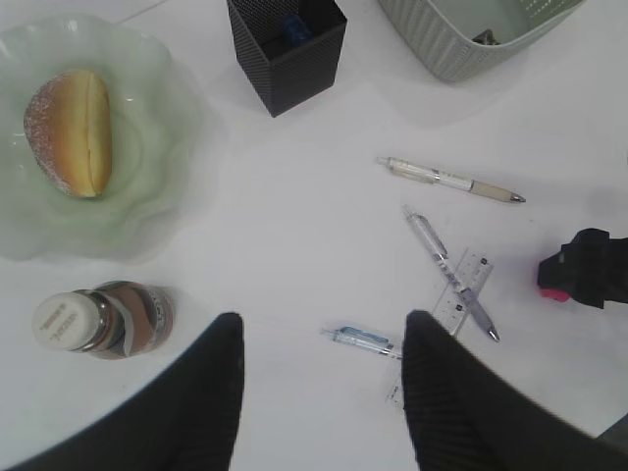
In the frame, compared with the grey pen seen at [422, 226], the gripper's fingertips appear lower.
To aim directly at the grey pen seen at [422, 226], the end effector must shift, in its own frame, down.
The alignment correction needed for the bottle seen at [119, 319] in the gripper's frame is 0.129 m to the left and 0.099 m down.
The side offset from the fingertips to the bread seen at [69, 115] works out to 0.205 m to the left.
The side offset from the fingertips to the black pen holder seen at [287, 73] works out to 0.027 m to the left.
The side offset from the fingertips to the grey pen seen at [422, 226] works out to 0.096 m to the right.
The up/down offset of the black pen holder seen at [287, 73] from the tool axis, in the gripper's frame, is 0.043 m up.
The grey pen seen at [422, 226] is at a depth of 0.452 m.
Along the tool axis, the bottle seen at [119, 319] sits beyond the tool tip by 0.166 m.
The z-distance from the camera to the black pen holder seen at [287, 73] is 0.395 m.
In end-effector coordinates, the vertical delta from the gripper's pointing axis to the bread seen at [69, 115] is 0.009 m up.
